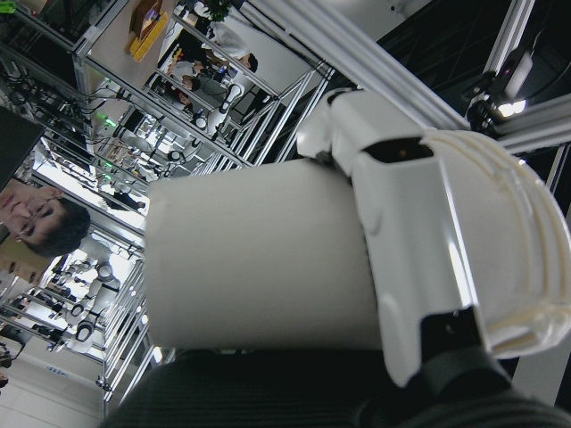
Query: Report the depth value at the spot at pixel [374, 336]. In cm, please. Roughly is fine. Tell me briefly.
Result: About 11 centimetres from the camera.
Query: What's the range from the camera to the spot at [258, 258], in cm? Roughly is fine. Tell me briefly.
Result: It's about 11 centimetres away.
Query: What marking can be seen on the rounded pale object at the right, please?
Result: Curved yellowish lines
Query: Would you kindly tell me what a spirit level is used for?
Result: A spirit level is used to check whether a surface is perfectly horizontal or vertical.
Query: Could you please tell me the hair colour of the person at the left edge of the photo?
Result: Black or very dark
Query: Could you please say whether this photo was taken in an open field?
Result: No, it was taken indoors among metal frames and machines.
